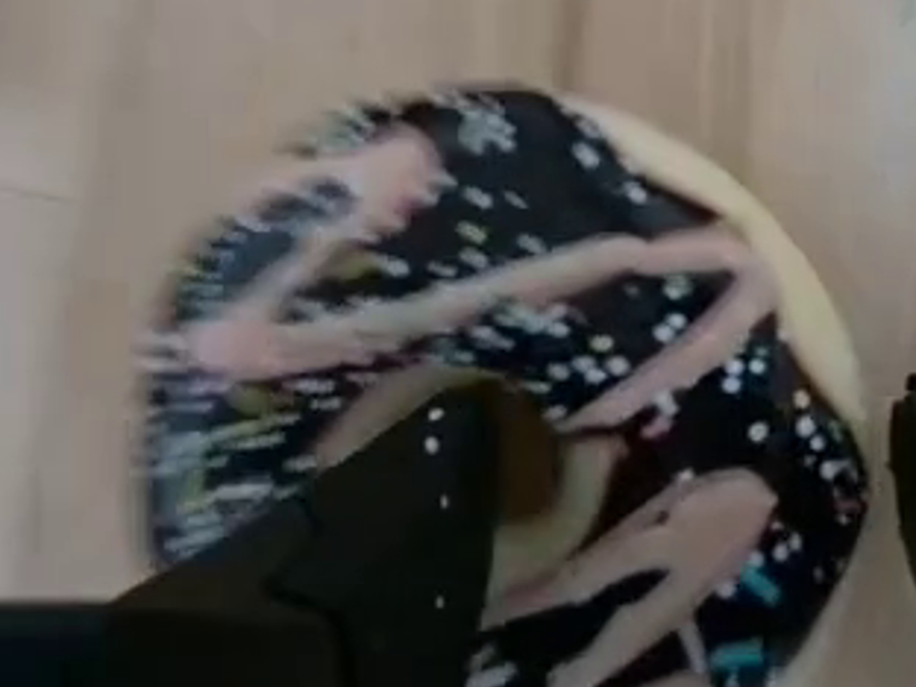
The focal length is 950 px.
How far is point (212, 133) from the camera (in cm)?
13.3
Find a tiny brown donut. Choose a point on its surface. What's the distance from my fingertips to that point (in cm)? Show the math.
Where the fingertips would meet: at (696, 409), depth: about 10.9 cm
Tiny brown donut: at (459, 245), depth: about 9.4 cm
Forward = object depth - fingertip depth = 9.4 - 10.9 = -1.5 cm
Right of the fingertips: about -2.5 cm
Down from the fingertips: about -1.9 cm
Total distance = sqrt(forward^2 + right^2 + down^2) = sqrt((-1.5)^2 + (-2.5)^2 + (-1.9)^2) = 3.5 cm
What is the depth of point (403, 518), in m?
0.07
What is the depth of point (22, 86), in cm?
13.7
